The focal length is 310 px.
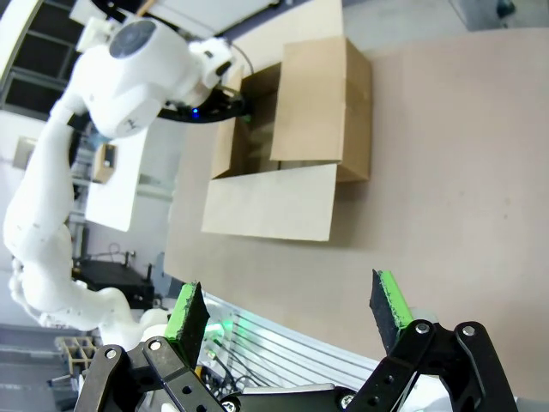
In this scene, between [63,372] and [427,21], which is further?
[63,372]

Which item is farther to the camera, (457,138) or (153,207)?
(153,207)

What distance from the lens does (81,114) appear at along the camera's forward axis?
0.389 meters

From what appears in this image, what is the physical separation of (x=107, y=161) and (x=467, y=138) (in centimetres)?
190.6

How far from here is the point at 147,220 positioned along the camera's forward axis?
310.8 centimetres

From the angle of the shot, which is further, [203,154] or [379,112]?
[203,154]

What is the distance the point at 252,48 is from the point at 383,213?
48.9 centimetres

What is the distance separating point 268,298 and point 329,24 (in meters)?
0.587

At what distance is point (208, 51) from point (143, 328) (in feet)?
2.189

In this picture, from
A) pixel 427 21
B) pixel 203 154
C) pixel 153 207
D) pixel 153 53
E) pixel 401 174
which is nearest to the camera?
pixel 153 53

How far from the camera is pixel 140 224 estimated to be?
323.4 centimetres

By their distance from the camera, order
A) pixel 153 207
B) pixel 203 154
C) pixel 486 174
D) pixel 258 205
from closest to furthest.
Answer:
pixel 486 174, pixel 258 205, pixel 203 154, pixel 153 207

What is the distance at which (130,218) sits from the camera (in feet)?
4.842

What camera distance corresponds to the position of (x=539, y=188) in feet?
1.104

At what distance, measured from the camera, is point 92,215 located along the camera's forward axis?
6.696ft

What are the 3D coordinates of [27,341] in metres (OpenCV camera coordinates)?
(-3.858, 2.006, 3.495)

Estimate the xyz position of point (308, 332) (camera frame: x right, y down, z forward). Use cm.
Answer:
(6.7, 23.7, 58.8)

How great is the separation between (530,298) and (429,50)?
0.462 meters

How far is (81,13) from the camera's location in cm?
406.2

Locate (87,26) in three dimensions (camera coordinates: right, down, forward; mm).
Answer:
(-2685, -2681, 3358)

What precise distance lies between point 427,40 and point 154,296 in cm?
273.6

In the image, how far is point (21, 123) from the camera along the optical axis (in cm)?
414.4

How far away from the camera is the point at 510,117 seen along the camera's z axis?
14.78 inches
